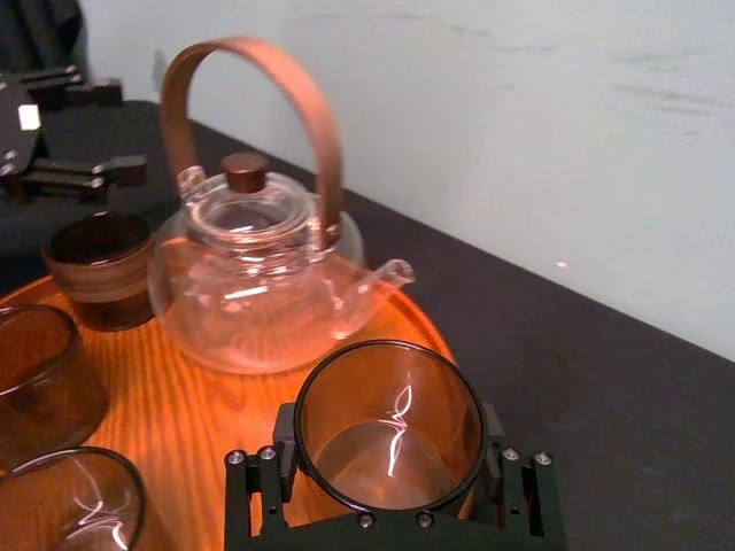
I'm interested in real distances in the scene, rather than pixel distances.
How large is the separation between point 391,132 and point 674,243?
27.1 centimetres

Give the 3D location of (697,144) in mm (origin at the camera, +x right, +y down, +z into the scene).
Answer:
(219, -93, 299)

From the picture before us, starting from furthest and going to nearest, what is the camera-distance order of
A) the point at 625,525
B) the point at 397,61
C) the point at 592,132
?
1. the point at 397,61
2. the point at 592,132
3. the point at 625,525

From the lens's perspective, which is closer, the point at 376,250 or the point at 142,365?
the point at 142,365

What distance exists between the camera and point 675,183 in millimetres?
317

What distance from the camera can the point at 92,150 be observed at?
56.7 cm

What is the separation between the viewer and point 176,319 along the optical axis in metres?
0.277

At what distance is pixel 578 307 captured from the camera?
1.223ft

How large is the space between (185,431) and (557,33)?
36.4 cm

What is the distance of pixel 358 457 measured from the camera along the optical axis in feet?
0.622

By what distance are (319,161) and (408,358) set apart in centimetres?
10.7

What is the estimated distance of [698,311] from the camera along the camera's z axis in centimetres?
34.5

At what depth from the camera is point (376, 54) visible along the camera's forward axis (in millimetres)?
429

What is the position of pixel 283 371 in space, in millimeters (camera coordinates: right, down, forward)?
(-57, 58, 296)

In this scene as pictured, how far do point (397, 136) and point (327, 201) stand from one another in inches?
9.67

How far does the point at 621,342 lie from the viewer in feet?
1.119

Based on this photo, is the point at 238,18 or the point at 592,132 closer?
the point at 592,132

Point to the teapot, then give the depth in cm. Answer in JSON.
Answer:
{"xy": [258, 288], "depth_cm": 26.0}
